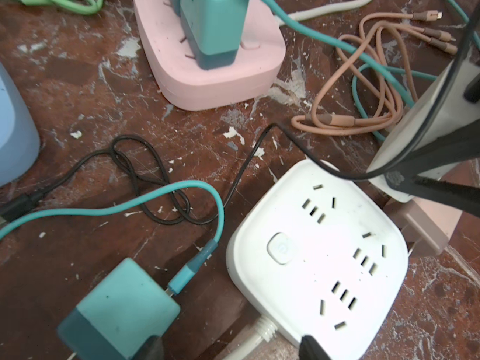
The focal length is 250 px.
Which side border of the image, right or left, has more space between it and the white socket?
Left
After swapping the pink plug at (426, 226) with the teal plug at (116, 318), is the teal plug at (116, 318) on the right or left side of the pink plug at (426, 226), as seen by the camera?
Right
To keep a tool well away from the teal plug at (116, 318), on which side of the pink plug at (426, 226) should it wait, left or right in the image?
Right
